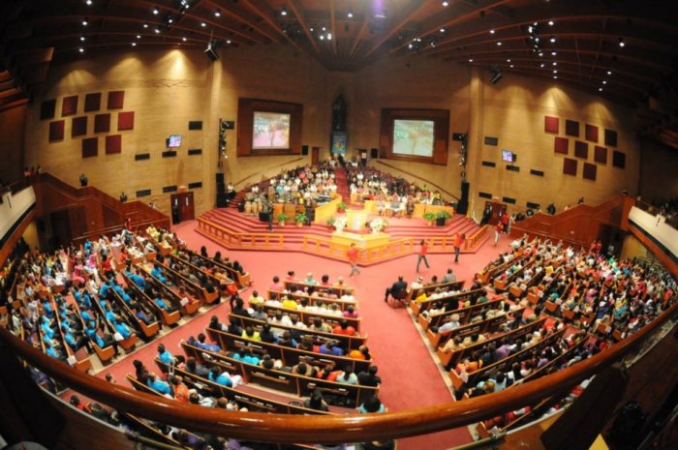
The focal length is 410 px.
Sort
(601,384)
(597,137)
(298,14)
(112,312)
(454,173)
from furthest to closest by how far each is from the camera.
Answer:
(454,173) > (597,137) > (298,14) > (112,312) > (601,384)

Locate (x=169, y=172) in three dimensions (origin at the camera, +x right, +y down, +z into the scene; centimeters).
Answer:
(-867, -268, 2103)

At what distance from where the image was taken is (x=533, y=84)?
21531 millimetres

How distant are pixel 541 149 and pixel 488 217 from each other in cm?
453

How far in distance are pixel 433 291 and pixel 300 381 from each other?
585 centimetres

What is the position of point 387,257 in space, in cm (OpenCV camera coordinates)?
(191, 129, 1605)

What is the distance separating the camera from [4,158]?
15781 millimetres

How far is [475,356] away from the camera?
845 centimetres

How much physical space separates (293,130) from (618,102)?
17.0 meters

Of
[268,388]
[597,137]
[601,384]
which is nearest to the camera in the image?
[601,384]

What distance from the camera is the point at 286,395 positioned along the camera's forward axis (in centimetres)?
789

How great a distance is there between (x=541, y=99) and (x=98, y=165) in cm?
2203

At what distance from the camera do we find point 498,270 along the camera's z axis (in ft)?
46.9

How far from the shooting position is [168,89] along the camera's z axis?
65.9ft

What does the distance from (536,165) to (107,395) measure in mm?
24138

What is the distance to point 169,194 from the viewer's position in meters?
21.1

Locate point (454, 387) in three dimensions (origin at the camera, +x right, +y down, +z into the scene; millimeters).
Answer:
(2295, 3226, 8133)

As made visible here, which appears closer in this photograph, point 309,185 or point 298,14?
point 298,14

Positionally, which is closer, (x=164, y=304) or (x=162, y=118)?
(x=164, y=304)

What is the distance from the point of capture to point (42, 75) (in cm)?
1344

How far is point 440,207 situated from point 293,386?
14.9 meters

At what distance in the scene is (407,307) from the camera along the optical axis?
1180cm

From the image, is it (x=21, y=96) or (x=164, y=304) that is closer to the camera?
(x=164, y=304)
